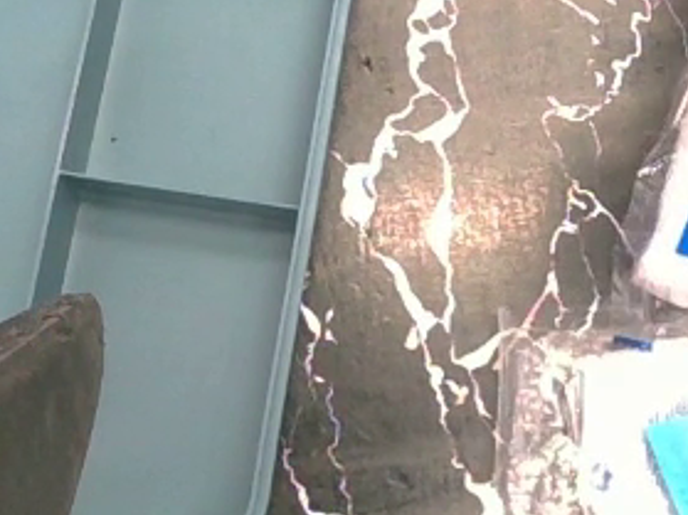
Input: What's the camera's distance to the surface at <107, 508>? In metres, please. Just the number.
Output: 0.336
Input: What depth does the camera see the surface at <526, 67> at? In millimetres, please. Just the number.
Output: 350
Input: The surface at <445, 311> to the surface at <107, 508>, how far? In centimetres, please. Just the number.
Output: 12.0
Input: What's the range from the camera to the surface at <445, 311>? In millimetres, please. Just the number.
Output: 341
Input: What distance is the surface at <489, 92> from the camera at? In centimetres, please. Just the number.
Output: 34.9
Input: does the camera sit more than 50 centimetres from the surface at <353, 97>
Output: No
